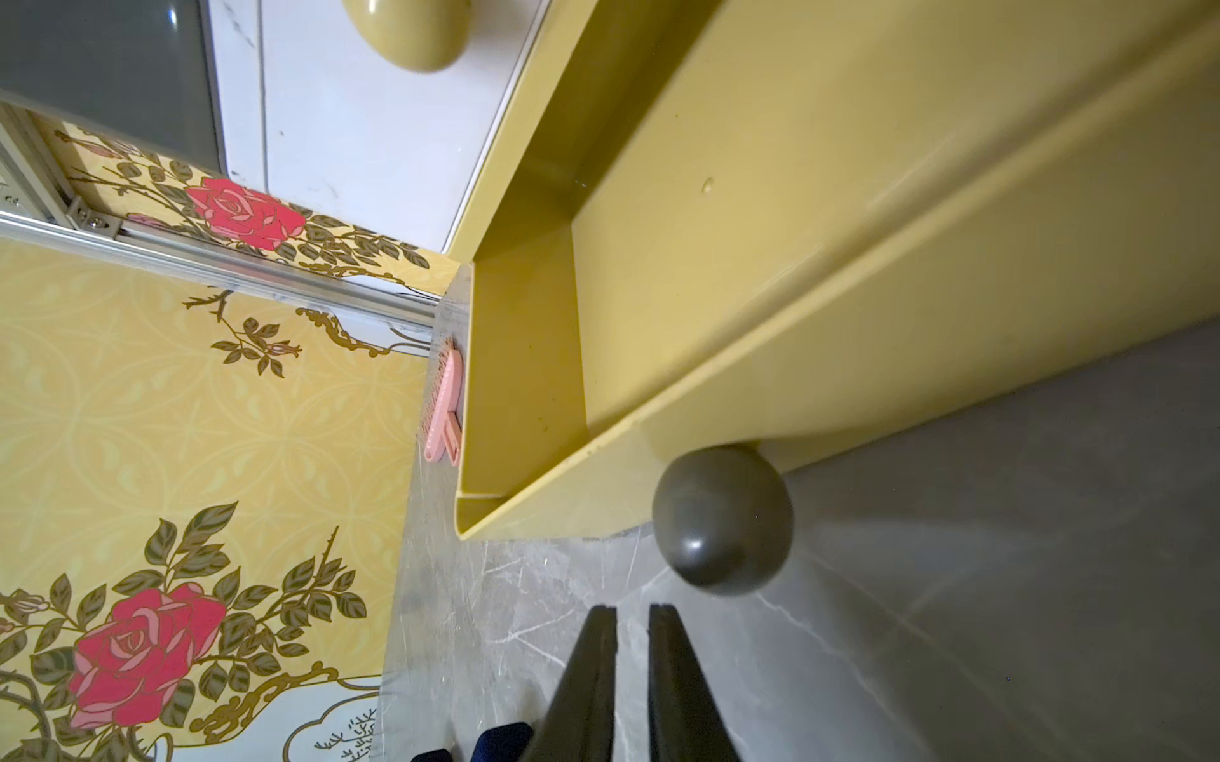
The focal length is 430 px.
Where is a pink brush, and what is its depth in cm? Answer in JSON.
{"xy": [442, 435], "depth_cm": 44.9}
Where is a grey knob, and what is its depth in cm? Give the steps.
Location: (722, 506)
Edges: (654, 527), (792, 514)
Apparent span = sqrt((792 - 654)^2 + (527 - 514)^2) = 139 px
Real span ≈ 2.7 cm
Depth = focal length * real span / apparent span = 430 * 2.7 / 139 = 8.4 cm
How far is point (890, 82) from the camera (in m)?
0.095
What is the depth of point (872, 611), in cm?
9.1
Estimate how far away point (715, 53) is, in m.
0.150
